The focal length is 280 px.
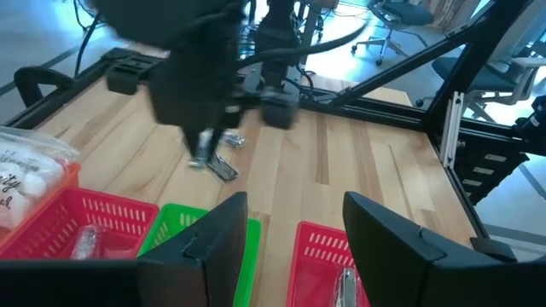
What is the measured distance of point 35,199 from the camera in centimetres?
29.7

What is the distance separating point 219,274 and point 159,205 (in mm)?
343

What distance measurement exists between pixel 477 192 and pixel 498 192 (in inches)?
60.31

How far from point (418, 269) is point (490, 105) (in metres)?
2.92

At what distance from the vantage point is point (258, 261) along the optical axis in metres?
0.34

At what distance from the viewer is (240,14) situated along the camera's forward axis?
0.23m

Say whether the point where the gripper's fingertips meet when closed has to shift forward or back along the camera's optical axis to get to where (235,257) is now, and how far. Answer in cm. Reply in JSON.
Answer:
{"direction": "back", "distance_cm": 2.7}

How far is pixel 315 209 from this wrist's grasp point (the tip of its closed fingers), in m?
0.31

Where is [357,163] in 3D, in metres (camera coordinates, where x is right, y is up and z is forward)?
(0.152, -0.013, 0.505)

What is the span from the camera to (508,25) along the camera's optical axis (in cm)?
46.0

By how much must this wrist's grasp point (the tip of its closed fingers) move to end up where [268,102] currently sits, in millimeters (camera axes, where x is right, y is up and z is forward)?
(-16, 68, 145)

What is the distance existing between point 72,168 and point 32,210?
0.06m

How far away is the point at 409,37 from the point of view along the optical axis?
3743 millimetres

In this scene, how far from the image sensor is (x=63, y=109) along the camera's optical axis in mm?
493

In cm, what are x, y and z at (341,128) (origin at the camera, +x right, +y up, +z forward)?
(14.1, 5.9, 58.3)

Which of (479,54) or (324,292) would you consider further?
(479,54)

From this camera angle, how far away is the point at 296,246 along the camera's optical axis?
29.9 cm

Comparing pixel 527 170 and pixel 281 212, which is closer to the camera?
pixel 281 212

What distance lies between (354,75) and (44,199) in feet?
9.62

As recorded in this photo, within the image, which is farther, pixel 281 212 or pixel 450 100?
pixel 450 100

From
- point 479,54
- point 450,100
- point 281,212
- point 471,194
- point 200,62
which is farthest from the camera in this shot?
point 471,194

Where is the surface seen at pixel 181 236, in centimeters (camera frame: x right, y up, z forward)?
(-2.3, -2.0, 6.7)

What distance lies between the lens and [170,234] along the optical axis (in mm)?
323

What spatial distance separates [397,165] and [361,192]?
11.7 cm

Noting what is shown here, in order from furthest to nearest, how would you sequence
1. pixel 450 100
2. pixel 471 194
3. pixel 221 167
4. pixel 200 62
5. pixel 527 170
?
pixel 527 170 → pixel 471 194 → pixel 450 100 → pixel 221 167 → pixel 200 62

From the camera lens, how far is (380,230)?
0.08 metres

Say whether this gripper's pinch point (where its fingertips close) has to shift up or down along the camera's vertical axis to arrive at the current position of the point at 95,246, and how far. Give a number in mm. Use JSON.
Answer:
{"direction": "down", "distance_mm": 81}
